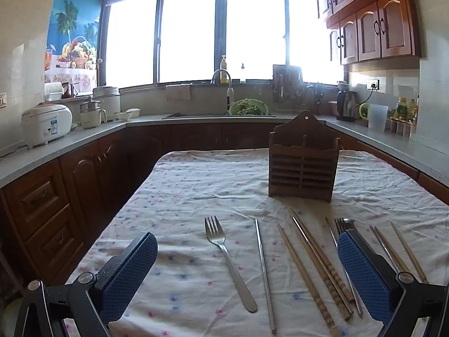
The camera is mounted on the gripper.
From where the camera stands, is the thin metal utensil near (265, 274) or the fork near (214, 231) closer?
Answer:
the thin metal utensil
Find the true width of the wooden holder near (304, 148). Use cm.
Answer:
14.5 centimeters
